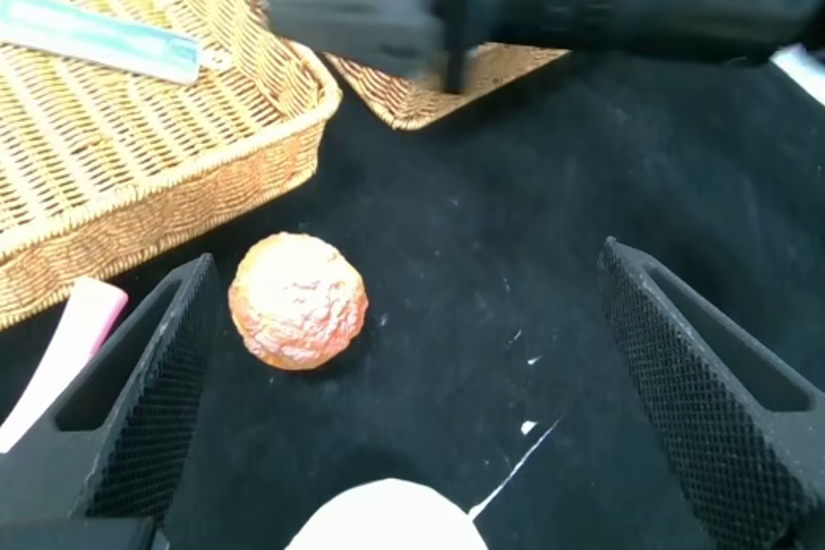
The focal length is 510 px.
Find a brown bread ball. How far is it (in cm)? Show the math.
Location: (297, 301)
Endpoints: (247, 254), (343, 350)
Size in pixels = sqrt((343 - 247)^2 + (350 - 254)^2) = 136 px
Physical size: about 7.2 cm
Distance = focal length * physical size / size in pixels = 510 * 7.2 / 136 = 27.0 cm
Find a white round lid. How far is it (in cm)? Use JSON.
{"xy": [386, 530], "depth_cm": 23.0}
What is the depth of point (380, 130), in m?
0.40
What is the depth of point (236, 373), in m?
0.28
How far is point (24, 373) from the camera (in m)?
0.25
